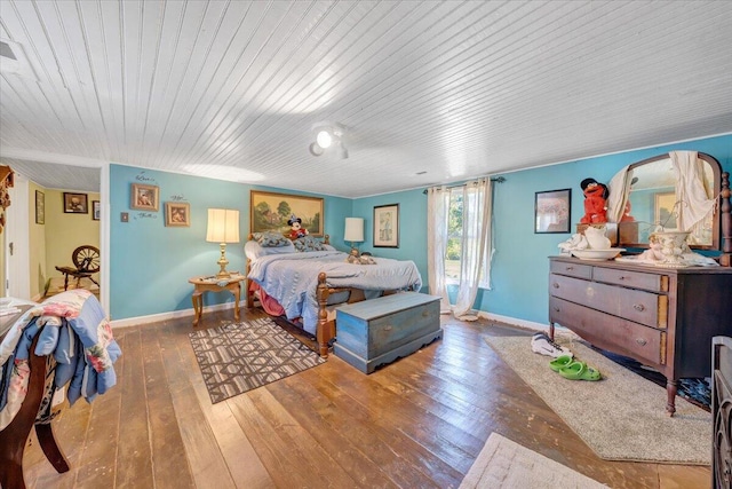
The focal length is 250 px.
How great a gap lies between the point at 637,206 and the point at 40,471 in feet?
15.8

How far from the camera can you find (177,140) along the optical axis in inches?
97.6

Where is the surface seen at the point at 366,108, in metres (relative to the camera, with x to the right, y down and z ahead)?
(0.00, -0.99, 1.83)

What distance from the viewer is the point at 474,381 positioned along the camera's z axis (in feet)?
6.93

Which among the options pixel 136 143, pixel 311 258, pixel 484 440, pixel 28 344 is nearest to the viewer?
pixel 28 344

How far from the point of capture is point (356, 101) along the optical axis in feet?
5.69

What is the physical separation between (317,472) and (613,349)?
7.89 feet

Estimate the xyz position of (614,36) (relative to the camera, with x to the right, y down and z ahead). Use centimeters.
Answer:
(114, -95, 116)

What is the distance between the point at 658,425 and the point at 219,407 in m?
2.89

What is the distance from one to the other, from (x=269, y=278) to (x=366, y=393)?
2.06 metres

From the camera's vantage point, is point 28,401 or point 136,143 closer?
point 28,401

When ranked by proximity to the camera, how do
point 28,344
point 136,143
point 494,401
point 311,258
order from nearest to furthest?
point 28,344 < point 494,401 < point 136,143 < point 311,258

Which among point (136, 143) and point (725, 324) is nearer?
point (725, 324)

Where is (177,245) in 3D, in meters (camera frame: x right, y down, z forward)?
(-2.76, 0.02, 3.72)

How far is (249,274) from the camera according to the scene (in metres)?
3.99

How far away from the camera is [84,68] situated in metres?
1.40

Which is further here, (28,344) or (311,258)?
(311,258)

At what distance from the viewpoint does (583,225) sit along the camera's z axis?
2760 mm

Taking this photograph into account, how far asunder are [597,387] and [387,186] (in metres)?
3.69

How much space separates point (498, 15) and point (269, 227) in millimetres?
4212

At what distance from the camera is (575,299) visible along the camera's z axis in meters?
2.43

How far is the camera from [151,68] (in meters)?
1.40

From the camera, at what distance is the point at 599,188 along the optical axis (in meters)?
2.71
